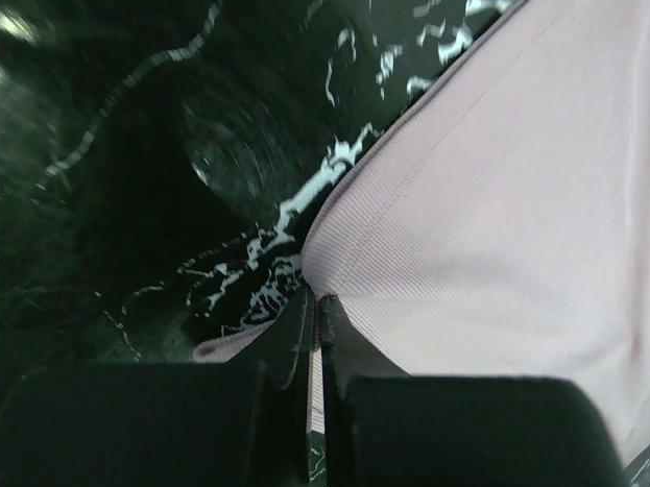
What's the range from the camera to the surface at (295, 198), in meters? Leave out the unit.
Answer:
0.143
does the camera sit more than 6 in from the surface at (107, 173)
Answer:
no
